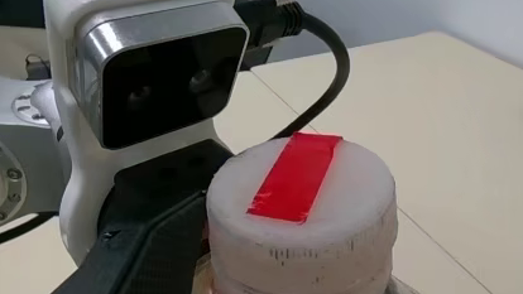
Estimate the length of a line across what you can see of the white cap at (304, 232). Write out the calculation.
Actual size: about 3.8 cm
Endpoints: (210, 232), (396, 232)
Apparent size = 396 - 210 = 186 px
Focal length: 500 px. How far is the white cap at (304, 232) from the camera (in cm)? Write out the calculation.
Depth = focal length * actual size / apparent size = 500 * 3.8 / 186 = 10.2 cm
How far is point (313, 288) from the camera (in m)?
0.095
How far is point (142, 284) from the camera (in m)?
0.070
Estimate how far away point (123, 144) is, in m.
0.145
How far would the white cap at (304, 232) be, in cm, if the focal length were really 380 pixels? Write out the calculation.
Depth = focal length * actual size / apparent size = 380 * 3.8 / 186 = 7.8 cm
